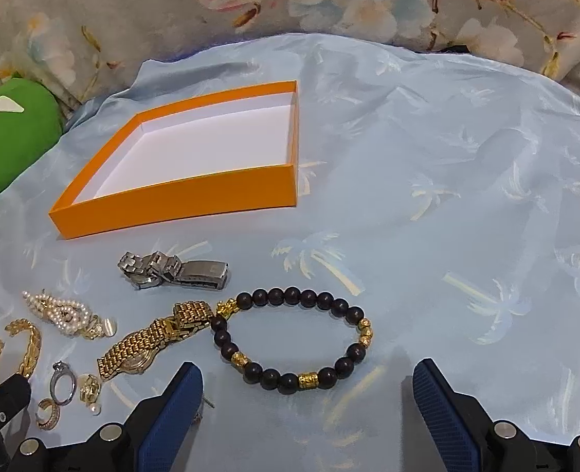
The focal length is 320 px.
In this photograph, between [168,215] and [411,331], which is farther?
[168,215]

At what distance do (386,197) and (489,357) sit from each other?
4.90 inches

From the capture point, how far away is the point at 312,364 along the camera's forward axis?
12.7 cm

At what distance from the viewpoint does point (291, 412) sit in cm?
11.2

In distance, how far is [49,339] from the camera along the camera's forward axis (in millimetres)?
152

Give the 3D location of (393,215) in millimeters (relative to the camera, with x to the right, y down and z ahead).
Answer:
(64, -14, 193)

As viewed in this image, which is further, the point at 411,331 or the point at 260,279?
the point at 260,279

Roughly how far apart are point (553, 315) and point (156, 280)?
0.732 ft

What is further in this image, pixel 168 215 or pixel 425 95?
pixel 425 95

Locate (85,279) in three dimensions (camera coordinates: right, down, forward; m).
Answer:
(-0.144, 0.025, 0.189)

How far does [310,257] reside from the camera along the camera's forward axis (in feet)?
0.571

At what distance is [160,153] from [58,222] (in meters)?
0.134

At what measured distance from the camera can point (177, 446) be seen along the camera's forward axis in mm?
79

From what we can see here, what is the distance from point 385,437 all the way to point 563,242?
180 mm

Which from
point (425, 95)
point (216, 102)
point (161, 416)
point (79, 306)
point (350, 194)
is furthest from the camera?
point (216, 102)

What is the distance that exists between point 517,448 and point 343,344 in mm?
88

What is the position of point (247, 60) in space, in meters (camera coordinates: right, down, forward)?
(-0.061, -0.246, 0.395)

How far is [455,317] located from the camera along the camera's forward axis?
5.23 inches

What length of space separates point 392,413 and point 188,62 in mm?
517

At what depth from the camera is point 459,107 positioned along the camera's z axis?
0.974 feet

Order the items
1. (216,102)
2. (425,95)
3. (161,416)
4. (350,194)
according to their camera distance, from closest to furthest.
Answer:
(161,416)
(350,194)
(425,95)
(216,102)

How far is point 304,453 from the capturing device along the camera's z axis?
0.098 meters

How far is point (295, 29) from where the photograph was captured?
0.443m
